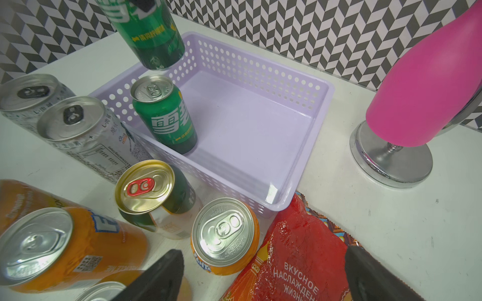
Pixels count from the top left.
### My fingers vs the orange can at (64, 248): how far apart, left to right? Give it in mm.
155mm left

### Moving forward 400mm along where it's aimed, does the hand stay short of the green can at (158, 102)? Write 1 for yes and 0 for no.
0

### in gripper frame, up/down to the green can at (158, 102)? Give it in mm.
47mm up

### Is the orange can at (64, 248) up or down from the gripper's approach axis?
down

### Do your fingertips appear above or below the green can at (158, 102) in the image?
below

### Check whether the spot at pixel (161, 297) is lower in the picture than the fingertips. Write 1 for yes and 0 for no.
1

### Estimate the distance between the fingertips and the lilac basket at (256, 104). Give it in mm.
about 322mm

